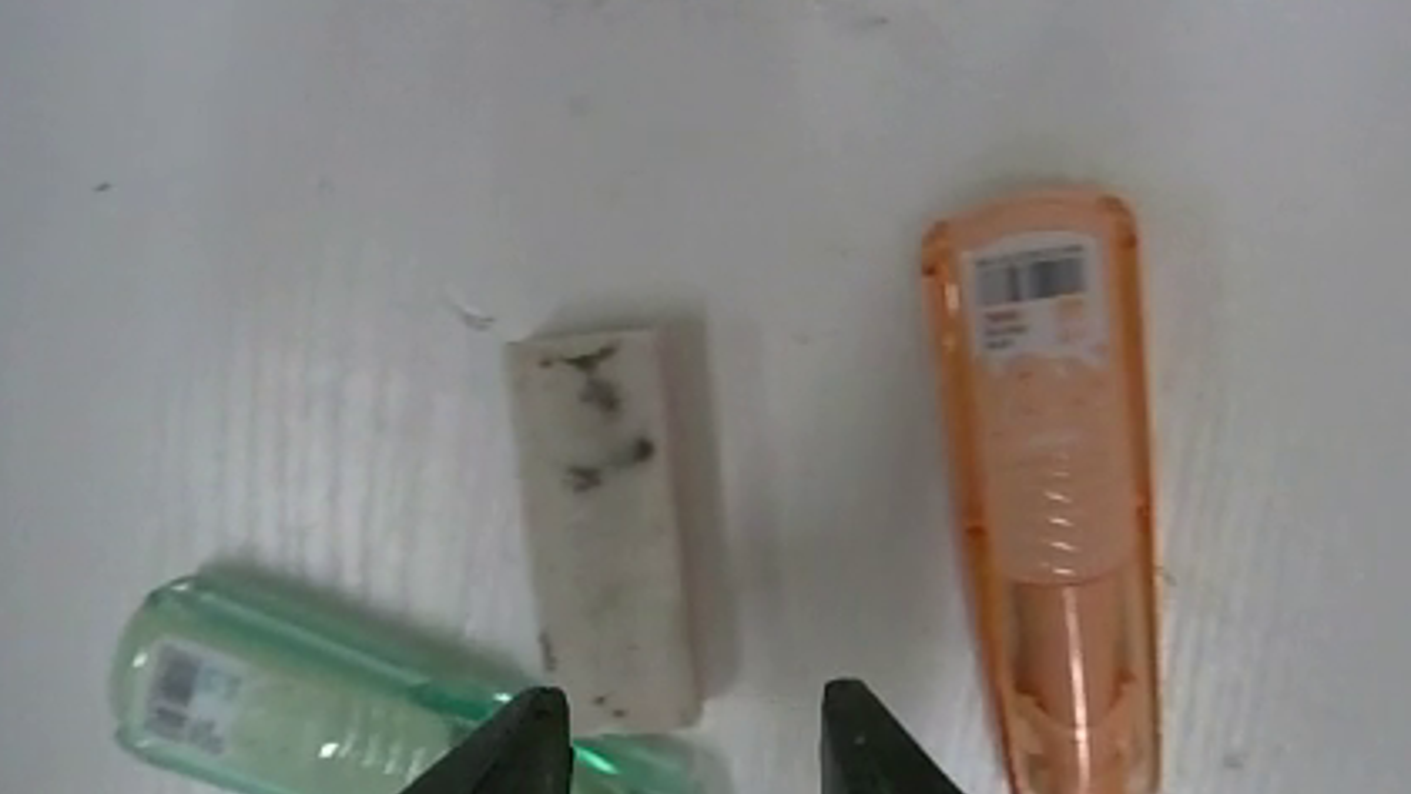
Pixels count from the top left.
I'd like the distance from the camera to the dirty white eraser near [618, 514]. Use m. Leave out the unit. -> 0.175
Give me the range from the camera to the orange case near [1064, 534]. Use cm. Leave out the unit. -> 16.6
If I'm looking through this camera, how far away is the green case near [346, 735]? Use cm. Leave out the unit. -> 18.0
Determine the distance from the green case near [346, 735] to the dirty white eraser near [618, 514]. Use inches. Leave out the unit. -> 1.9
